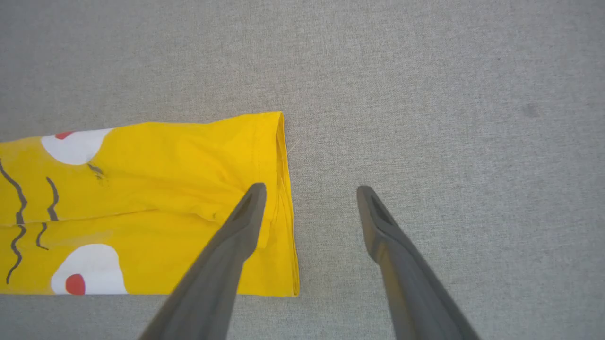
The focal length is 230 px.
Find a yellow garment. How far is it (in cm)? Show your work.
Location: (133, 189)
Edges: (149, 123), (149, 293)
Size in pixels = 293 - 123 = 170 px
Physical size ≈ 13.2 cm
Distance = focal length * physical size / size in pixels = 230 * 13.2 / 170 = 17.9 cm
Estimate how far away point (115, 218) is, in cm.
18.3
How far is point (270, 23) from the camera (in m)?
0.196
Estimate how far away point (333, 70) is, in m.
0.182
